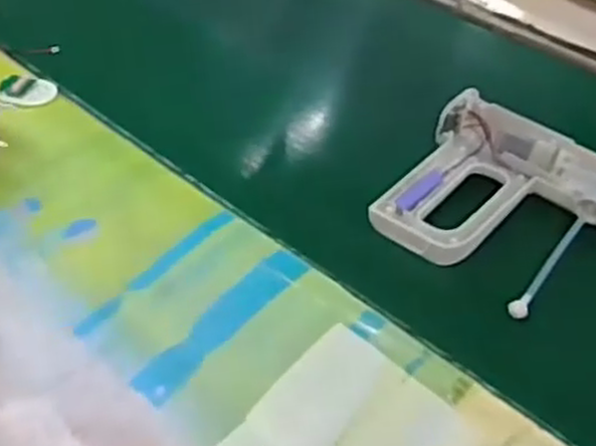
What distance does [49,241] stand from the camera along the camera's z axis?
642 millimetres

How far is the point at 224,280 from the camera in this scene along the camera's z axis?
625 mm

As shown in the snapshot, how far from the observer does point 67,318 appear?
0.601m

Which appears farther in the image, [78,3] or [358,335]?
[78,3]

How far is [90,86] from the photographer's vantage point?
1143 millimetres

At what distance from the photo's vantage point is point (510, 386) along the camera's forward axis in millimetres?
699

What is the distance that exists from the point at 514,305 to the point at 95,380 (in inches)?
12.96

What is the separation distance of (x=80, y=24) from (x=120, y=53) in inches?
2.78

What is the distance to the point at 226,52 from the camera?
121.0 centimetres

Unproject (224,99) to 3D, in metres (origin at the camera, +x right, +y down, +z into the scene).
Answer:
(-0.119, -0.199, 1.218)

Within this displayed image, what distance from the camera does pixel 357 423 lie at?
1.748 feet

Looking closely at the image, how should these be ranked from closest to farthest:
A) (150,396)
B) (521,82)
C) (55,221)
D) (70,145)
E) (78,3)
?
1. (150,396)
2. (55,221)
3. (70,145)
4. (521,82)
5. (78,3)

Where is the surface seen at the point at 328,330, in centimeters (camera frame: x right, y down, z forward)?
(2.3, 8.4, 59.5)

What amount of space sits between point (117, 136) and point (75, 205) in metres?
0.104

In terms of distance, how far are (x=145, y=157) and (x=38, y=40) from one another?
49.1 cm

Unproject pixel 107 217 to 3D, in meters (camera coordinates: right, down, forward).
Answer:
(-0.167, -0.005, 0.663)

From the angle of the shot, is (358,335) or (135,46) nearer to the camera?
(358,335)

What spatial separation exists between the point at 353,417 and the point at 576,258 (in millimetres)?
277

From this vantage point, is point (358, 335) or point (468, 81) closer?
point (358, 335)

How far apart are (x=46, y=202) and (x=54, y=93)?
158mm

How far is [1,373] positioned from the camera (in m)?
0.573

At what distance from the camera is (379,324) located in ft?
1.951

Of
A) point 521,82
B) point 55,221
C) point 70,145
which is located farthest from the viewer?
point 521,82
